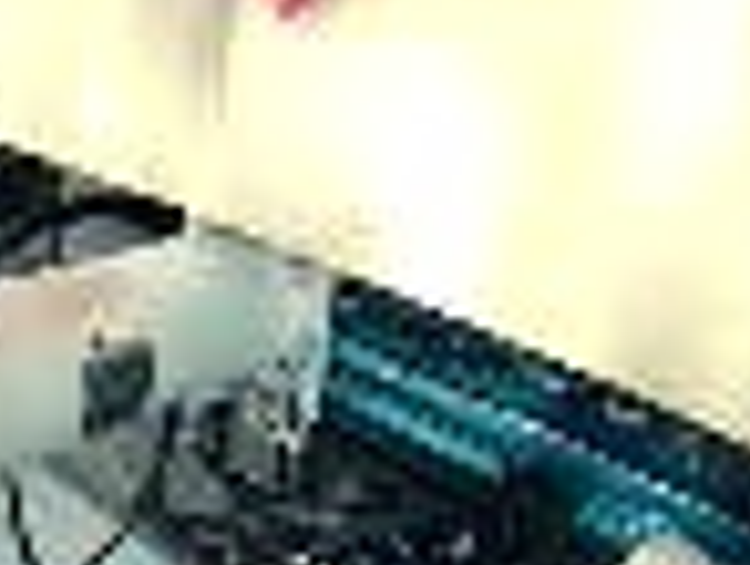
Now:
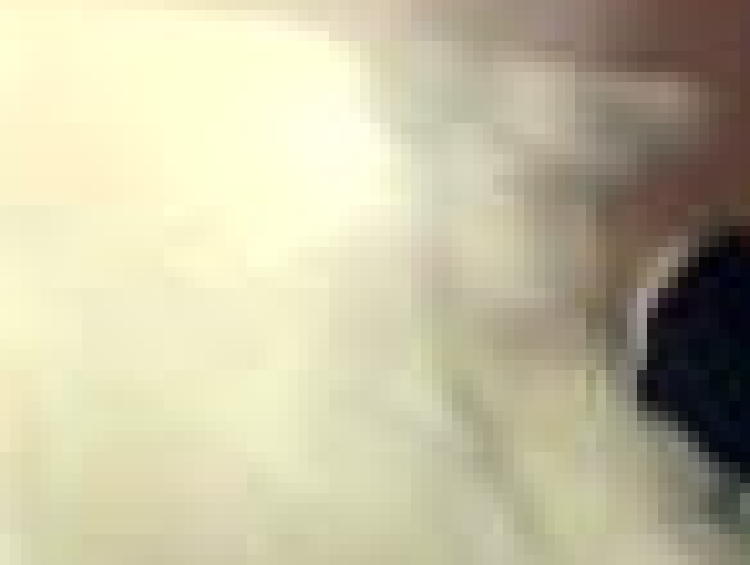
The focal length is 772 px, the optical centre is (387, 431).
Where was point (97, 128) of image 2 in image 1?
out of view
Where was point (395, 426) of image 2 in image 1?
out of view
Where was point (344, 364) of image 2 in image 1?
out of view
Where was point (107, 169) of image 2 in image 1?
out of view
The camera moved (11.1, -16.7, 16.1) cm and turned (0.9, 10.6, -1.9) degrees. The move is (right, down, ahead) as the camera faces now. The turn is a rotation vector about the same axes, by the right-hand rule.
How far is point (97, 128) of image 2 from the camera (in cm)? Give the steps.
Same point in image 1: out of view, so can't triangulate
Depth by eye ~ 9.3 cm
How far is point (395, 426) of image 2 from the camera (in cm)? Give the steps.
Same point in image 1: out of view, so can't triangulate
Depth by eye ~ 8.7 cm
